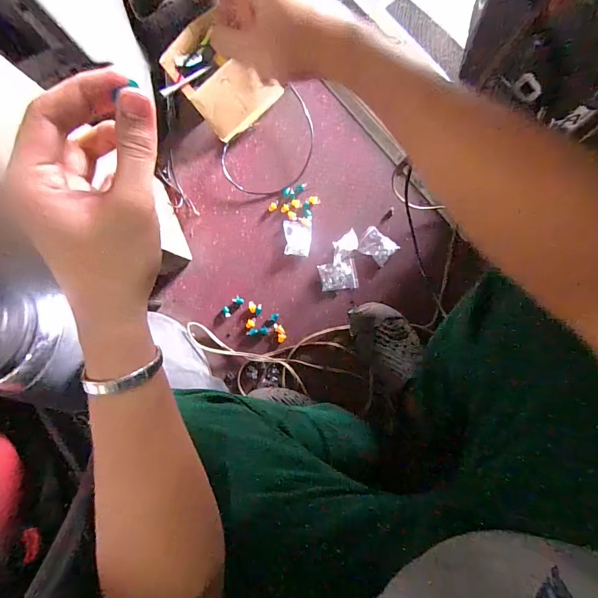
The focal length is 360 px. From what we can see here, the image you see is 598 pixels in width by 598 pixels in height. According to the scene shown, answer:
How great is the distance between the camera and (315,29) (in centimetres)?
26.0

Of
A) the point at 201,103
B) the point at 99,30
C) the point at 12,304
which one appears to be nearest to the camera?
the point at 12,304

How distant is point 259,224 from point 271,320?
0.694 ft

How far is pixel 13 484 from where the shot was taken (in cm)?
50.6

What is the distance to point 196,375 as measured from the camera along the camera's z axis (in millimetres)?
670

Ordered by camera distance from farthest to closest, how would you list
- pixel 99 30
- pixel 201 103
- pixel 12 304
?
1. pixel 201 103
2. pixel 99 30
3. pixel 12 304

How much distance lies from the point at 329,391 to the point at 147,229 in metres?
0.58

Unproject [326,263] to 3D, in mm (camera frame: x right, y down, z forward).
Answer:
(57, -74, 749)

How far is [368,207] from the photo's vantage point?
72.4cm

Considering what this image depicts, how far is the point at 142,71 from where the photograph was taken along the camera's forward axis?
28.70 inches

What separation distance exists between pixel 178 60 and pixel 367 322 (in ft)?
2.25

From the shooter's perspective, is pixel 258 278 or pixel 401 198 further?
pixel 258 278

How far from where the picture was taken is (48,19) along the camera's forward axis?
1.582ft

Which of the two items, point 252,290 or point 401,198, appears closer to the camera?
point 401,198

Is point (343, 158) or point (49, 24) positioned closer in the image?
point (49, 24)

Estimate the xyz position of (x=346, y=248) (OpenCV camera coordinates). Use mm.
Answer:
(98, -104, 739)

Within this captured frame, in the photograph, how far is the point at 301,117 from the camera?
2.500 feet

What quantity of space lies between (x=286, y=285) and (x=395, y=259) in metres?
0.23

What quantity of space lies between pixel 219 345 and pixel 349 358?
274mm

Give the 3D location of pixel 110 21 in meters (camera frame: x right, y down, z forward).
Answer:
(-0.344, -0.507, 0.653)

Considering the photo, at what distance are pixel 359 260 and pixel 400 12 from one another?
3.791ft

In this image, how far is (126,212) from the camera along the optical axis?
20.4 centimetres

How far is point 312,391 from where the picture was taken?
0.73m
